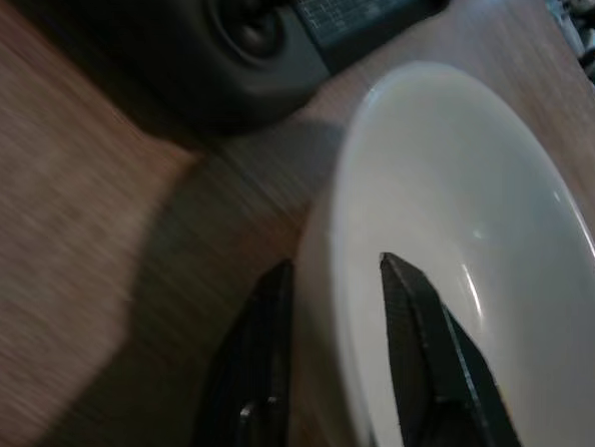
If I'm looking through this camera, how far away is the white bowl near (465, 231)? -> 17.4 centimeters
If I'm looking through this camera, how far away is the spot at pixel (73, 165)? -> 9.5 centimeters
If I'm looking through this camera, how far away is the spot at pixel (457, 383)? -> 6.8 centimeters
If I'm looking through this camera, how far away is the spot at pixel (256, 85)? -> 10.2 centimeters
